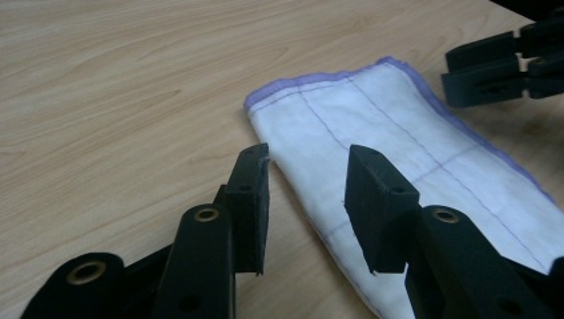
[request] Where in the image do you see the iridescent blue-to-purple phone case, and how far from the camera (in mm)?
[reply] not in the image
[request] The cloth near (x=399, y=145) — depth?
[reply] 175 millimetres
